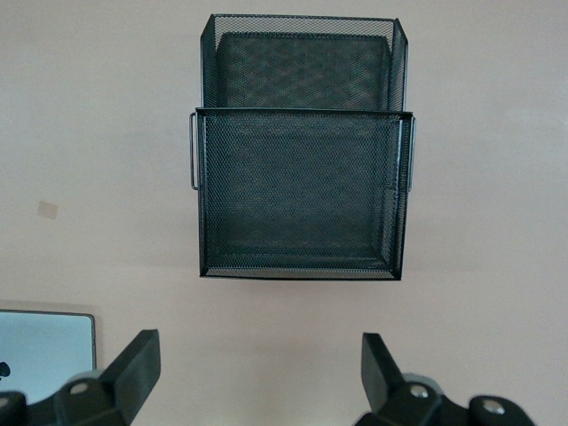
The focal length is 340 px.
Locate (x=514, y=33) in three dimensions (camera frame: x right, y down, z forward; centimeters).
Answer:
(34.6, -27.5, 51.7)

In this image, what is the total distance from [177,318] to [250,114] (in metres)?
0.377

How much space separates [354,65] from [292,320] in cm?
42.6

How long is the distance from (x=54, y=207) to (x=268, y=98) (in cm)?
38.9

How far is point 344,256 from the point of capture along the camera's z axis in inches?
20.08

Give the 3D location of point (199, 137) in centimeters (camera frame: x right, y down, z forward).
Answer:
(-10.2, -9.0, 40.1)

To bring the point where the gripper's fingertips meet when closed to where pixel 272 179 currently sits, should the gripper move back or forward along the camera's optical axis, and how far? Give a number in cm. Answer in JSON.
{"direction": "forward", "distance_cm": 38.4}

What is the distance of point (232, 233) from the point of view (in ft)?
1.842

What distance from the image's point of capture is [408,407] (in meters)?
0.097

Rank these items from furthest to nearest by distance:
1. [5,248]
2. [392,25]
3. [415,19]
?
[5,248] > [415,19] > [392,25]

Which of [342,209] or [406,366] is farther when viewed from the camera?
[406,366]

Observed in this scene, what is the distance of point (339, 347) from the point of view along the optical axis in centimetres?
59.6

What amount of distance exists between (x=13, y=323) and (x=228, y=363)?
37.4 cm

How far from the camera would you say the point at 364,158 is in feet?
1.779

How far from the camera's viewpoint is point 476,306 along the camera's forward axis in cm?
58.5

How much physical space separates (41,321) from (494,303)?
0.779m

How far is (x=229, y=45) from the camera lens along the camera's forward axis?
0.518 metres

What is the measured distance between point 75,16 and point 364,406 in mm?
796

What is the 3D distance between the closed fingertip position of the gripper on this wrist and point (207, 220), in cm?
27.7

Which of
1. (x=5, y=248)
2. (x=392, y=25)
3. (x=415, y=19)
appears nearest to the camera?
(x=392, y=25)

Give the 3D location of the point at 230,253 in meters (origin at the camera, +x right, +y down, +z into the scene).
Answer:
(-0.092, 0.064, 0.565)

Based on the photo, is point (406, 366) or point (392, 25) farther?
point (406, 366)

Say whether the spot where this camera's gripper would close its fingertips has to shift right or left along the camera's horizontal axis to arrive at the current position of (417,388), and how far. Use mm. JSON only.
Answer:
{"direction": "right", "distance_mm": 51}

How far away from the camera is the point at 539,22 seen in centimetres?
51.5

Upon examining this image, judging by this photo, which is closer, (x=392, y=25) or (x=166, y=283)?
(x=392, y=25)

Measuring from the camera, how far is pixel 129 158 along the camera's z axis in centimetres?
54.5

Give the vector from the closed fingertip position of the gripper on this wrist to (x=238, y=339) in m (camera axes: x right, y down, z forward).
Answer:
(-0.072, 0.157, 0.429)
